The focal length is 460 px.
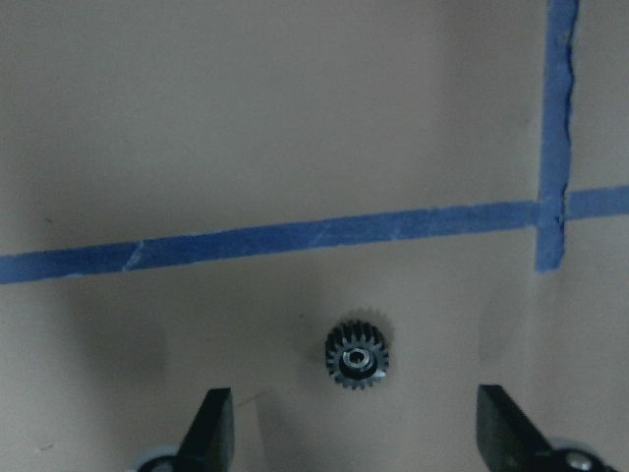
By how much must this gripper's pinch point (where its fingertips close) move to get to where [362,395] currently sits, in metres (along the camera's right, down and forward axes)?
(0.005, 0.003, 0.013)

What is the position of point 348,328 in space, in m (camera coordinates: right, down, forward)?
(0.011, 0.032, 0.160)

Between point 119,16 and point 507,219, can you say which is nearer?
point 119,16

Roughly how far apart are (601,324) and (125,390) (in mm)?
178

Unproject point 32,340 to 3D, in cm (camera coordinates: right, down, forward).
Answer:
(-10.2, 3.7, 16.3)

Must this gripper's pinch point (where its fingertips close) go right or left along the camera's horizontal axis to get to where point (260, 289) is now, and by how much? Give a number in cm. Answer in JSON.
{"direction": "left", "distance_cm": 3.2}

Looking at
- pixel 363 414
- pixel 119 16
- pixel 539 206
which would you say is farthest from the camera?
pixel 363 414

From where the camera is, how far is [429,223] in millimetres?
153

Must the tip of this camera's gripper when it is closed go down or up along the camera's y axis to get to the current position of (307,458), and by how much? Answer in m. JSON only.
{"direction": "down", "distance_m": 0.031}

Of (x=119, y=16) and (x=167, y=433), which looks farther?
(x=167, y=433)

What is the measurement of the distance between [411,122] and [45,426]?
17.5cm

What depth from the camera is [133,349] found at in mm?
165

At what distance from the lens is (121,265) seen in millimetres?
155

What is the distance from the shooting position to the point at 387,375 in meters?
0.171

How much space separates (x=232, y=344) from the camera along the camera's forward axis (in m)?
0.165

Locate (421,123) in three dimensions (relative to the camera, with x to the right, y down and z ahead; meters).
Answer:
(0.033, -0.036, 0.143)

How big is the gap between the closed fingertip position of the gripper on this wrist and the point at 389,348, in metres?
0.023

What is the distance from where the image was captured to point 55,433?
0.575 ft

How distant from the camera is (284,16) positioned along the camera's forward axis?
13.2 cm

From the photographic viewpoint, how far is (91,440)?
17.7 cm

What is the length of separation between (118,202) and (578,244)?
0.509 ft

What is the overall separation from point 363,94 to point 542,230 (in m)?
0.076

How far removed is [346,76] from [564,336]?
12.2cm

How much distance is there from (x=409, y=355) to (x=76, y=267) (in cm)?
12.1

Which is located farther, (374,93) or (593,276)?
(593,276)

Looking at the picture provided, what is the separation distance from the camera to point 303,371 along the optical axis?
16.9 cm

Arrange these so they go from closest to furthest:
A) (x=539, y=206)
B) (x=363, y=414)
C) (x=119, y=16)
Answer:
(x=119, y=16)
(x=539, y=206)
(x=363, y=414)
